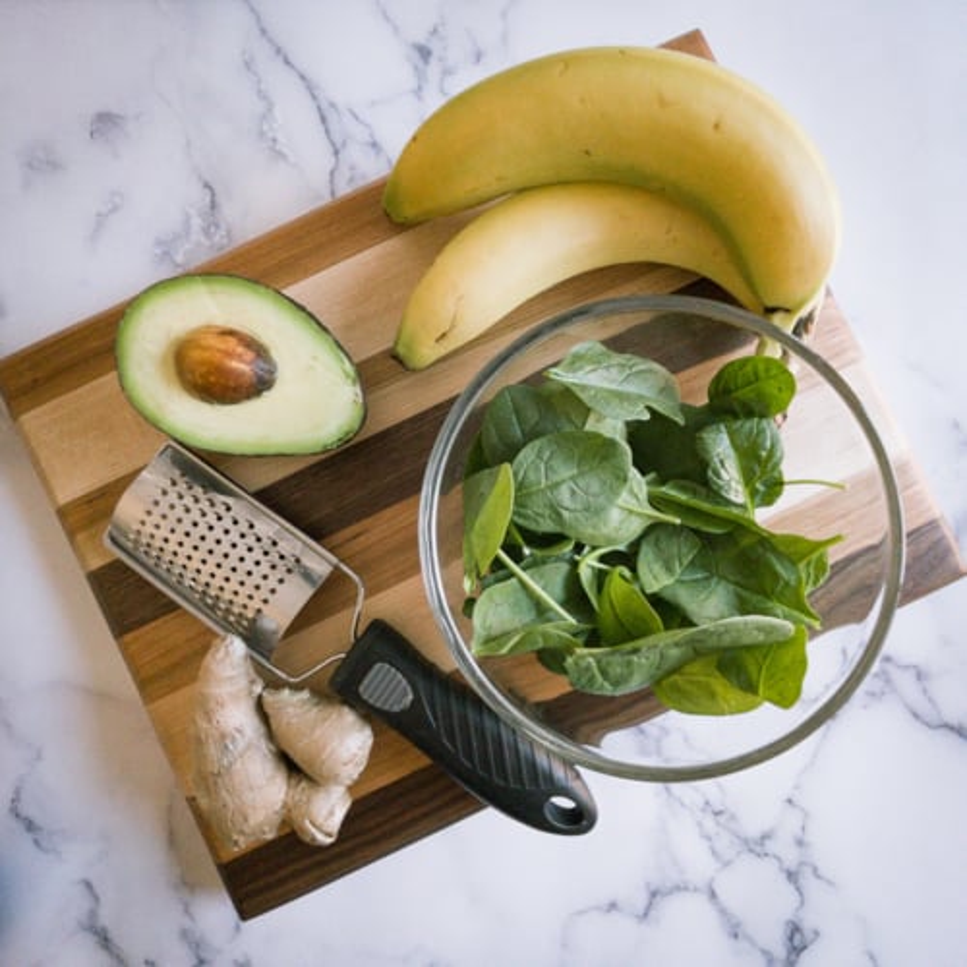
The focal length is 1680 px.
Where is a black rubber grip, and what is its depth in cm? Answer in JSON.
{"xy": [463, 733], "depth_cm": 66.2}
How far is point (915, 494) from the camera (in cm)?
67.8
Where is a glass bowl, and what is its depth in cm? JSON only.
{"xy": [807, 509], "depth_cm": 67.0}
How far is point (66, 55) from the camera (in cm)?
75.5
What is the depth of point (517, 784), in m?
0.657
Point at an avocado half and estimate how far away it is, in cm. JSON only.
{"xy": [236, 368], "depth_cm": 62.5}
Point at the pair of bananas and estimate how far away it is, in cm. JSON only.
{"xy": [612, 190], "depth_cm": 66.6}
